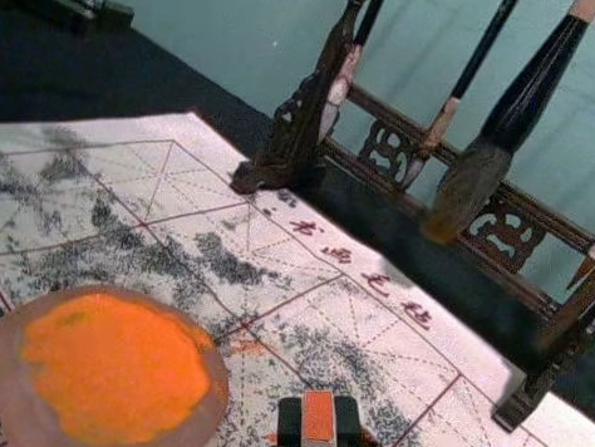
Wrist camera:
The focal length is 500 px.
Point (21,367) is how far from the camera (metres)?

The camera's distance to point (21,367) comes out to 0.19 metres.

Guess how far the dish near (14,392) is from the lens. Measure in metres.

The range from the camera to the dish near (14,392) is 0.18 metres.

How far would I have to move to get from the dish near (14,392) to the orange-ended block near (320,435) in a straight line (metres)?

From the dish near (14,392) to the orange-ended block near (320,435) it is 0.12 metres.

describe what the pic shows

A gripper's view of a calligraphy setup, with a dish of orange material on an ink-stained white mat and large brushes hanging from a carved dark rack.

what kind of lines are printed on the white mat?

Reddish grid with dashed guide lines

I need the depth offset of point (394,274) relative to the orange-ended block near (320,435), please. Measure in metres.

Relative to the camera, point (394,274) is deeper than the orange-ended block near (320,435) by 0.23 metres.

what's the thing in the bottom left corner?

It's a round dish with bright orange material in it.

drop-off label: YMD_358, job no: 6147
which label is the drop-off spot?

The drop-off label is YMD_358.

